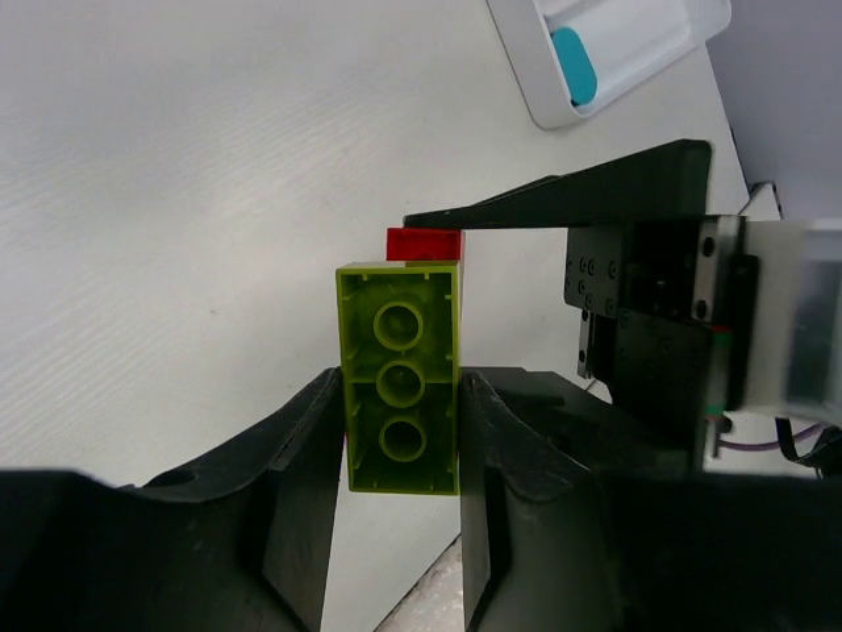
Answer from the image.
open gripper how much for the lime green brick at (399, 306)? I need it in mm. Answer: About 31 millimetres across.
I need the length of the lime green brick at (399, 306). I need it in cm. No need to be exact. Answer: Maybe 6 centimetres.
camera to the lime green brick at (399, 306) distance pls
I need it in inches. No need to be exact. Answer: 5 inches.
